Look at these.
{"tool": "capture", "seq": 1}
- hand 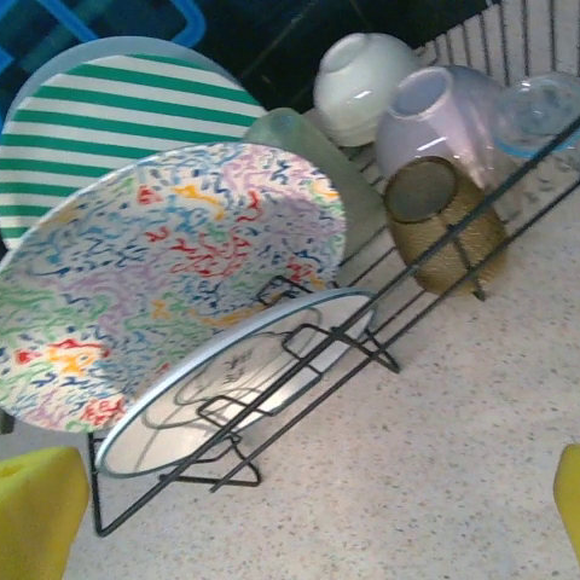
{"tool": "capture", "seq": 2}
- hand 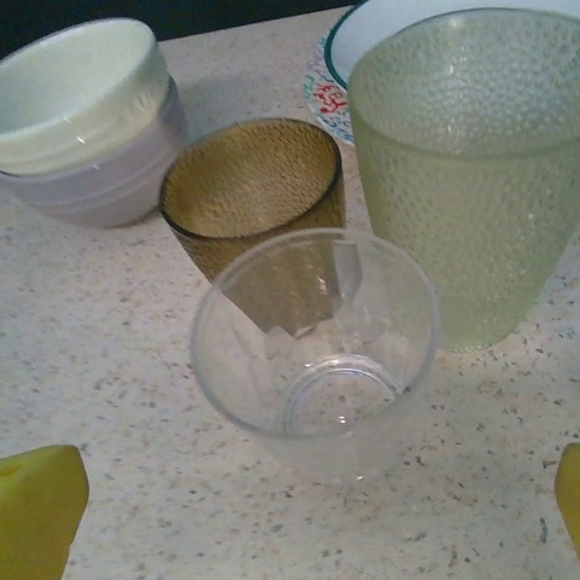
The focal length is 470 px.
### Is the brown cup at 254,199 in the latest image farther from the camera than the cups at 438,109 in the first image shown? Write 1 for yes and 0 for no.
0

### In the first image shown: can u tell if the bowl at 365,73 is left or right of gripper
right

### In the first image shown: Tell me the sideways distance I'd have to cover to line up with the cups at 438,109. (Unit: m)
0.086 right

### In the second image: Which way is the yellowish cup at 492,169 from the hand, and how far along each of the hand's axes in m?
0.043 right, then 0.048 up, then 0.051 forward

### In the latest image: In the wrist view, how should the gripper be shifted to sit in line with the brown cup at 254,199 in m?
0.029 left, then 0.014 up

